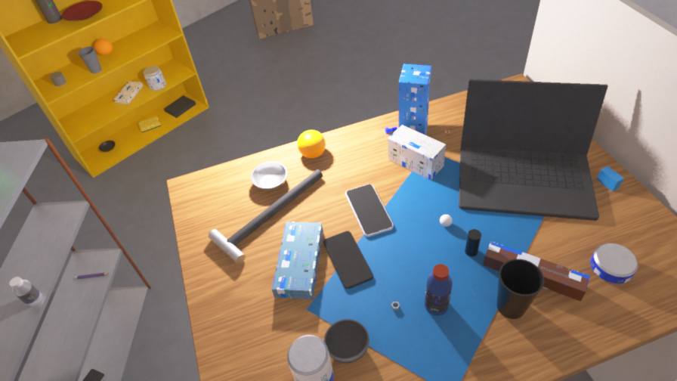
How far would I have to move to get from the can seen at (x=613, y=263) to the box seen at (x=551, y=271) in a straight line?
approximately 0.4 feet
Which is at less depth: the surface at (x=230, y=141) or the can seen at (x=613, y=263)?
the can seen at (x=613, y=263)
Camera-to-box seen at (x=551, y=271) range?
approximately 3.4 feet
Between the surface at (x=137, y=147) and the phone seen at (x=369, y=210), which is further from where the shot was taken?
the surface at (x=137, y=147)
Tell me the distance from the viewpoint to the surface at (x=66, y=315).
approximately 5.7 feet
